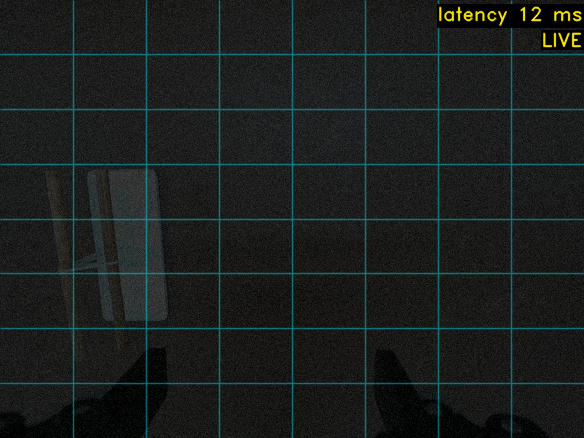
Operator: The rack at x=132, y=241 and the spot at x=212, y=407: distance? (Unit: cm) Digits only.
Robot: 30.0
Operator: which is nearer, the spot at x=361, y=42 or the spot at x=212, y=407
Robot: spot at x=361, y=42
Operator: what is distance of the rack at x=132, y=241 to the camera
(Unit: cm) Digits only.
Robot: 54.3
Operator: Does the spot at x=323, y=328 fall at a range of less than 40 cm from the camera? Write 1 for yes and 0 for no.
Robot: 0
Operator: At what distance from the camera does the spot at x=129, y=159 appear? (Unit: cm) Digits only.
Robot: 52.5
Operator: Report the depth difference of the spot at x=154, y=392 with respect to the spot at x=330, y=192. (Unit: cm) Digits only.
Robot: -38.1
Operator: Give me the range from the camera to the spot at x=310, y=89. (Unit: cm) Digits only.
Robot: 49.8
